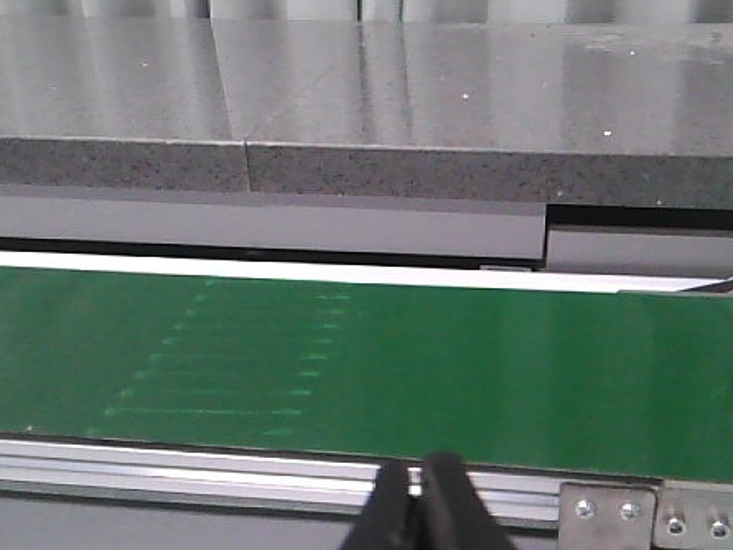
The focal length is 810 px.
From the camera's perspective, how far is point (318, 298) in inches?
16.82

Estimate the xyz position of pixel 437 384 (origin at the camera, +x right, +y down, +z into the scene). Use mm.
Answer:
(31, 48, 351)

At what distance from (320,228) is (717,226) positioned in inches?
11.72

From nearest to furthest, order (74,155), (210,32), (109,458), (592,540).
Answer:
1. (592,540)
2. (109,458)
3. (74,155)
4. (210,32)

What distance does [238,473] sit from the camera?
0.32 m

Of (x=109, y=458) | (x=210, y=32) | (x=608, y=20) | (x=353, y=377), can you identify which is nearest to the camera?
(x=109, y=458)

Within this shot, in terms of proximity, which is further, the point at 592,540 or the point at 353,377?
the point at 353,377

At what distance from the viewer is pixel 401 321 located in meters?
0.40

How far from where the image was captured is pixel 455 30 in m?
1.06

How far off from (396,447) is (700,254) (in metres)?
0.38

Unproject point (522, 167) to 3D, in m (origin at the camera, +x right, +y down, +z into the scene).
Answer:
(0.111, -0.077, 0.573)

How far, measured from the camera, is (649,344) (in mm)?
374

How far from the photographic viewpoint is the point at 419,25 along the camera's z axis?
1.10 m

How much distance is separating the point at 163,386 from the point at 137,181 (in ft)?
1.01

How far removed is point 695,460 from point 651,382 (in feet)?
0.18

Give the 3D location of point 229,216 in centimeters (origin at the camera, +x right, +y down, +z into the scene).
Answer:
(-10.7, -4.6, 64.3)

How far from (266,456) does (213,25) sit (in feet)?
3.01

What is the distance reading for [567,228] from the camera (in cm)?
60.4

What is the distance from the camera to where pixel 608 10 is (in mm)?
1152

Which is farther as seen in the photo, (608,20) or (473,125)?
(608,20)

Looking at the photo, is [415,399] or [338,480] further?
[415,399]

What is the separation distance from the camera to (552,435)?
31.4cm

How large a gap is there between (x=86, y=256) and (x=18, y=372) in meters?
0.32
